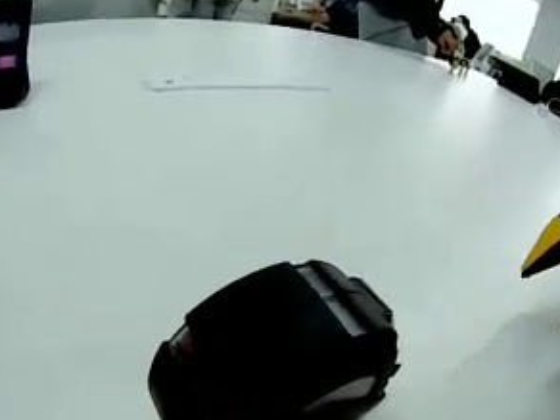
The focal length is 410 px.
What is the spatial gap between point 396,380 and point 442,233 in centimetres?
18.5

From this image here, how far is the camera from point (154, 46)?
28.83 inches

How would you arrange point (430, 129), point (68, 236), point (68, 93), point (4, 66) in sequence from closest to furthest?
1. point (68, 236)
2. point (4, 66)
3. point (68, 93)
4. point (430, 129)

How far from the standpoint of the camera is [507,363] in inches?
8.94

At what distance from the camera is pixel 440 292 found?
275 mm

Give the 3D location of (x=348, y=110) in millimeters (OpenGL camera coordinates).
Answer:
(102, 152, -596)

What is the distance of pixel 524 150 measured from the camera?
2.417ft

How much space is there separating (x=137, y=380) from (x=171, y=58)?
620 millimetres

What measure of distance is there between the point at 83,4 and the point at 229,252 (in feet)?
3.504

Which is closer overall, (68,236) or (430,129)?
(68,236)

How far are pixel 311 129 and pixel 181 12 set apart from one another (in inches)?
106.12

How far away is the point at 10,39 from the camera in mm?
378

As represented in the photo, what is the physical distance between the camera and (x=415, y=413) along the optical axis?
0.187 m

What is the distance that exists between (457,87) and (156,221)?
117.7 cm

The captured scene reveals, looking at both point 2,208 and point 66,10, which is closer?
point 2,208

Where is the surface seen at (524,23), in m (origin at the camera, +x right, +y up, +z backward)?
(3.518, 2.798, -4.682)

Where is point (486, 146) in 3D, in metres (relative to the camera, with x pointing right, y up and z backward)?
(0.368, 0.120, -0.657)

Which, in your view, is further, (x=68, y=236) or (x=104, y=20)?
(x=104, y=20)

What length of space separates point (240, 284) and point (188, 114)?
0.375 meters

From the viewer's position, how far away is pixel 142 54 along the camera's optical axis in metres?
0.666

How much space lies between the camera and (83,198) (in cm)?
27.9

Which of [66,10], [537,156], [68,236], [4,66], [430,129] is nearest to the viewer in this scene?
[68,236]

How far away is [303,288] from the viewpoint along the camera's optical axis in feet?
0.384
